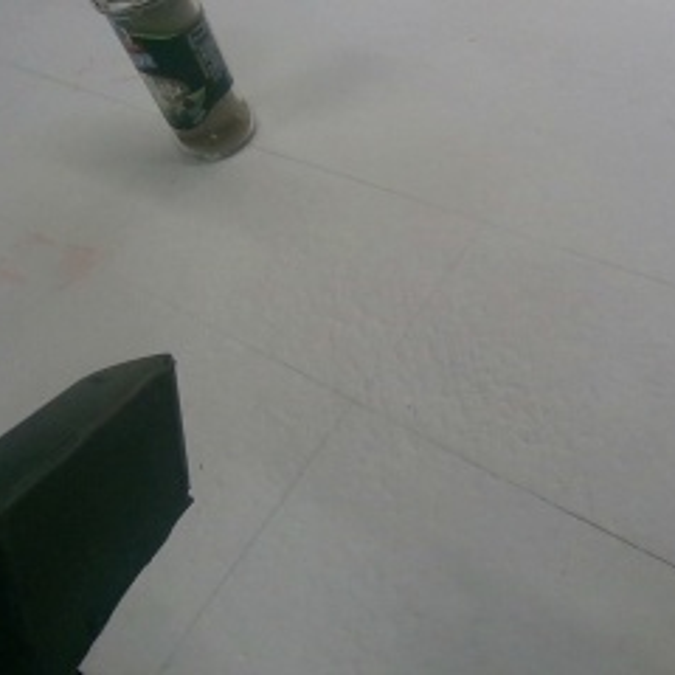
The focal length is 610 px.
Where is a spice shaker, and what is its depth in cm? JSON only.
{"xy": [164, 32], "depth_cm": 24.5}
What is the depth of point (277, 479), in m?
0.199
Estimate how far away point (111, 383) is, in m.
0.079
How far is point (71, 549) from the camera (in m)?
0.064
